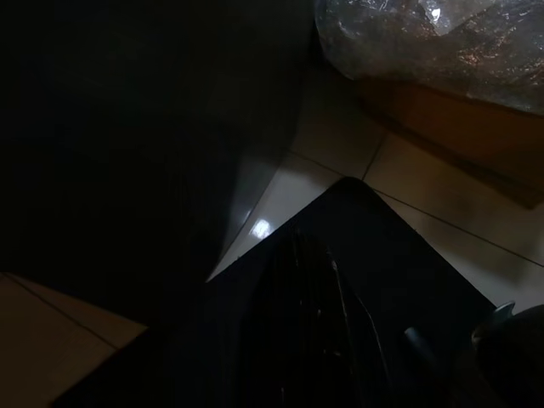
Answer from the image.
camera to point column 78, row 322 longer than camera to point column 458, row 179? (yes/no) no
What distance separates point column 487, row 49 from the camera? 17.8 inches or so.
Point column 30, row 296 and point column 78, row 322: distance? About 4.5 inches, straight-line.
